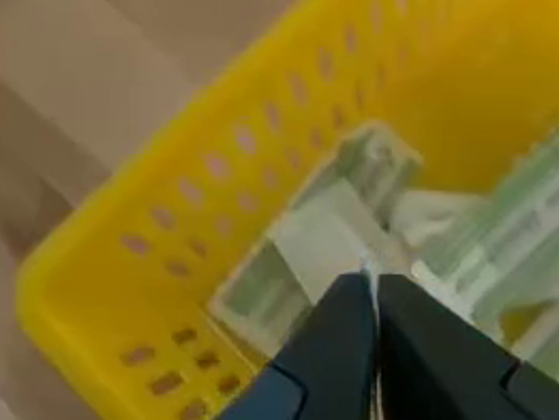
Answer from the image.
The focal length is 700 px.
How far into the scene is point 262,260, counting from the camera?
16 cm

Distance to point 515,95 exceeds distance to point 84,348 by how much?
5 cm

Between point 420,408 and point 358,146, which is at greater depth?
point 358,146

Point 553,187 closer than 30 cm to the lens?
yes

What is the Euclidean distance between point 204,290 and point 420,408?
9 cm

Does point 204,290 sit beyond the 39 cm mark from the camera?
no

